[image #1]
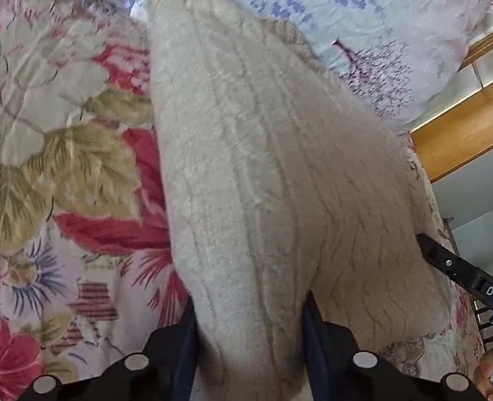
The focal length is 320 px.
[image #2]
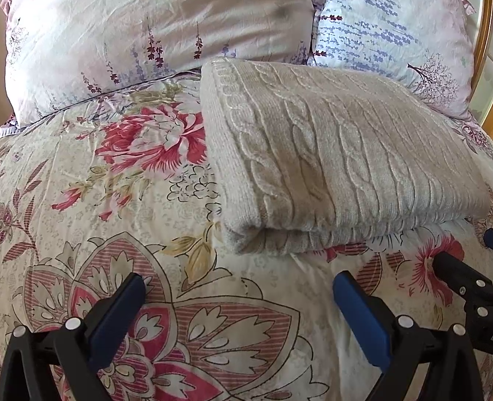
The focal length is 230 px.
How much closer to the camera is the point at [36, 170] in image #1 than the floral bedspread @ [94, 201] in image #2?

3.6cm

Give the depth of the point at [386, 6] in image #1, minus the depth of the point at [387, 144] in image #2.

10.9cm

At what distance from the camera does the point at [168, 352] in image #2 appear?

8.4cm

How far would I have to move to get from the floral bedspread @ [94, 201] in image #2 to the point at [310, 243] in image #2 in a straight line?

14.8cm

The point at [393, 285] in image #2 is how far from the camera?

10.8cm

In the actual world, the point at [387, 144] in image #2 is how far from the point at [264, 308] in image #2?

11.6cm

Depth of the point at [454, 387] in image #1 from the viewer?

5.8cm

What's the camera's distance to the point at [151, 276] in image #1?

11.7cm

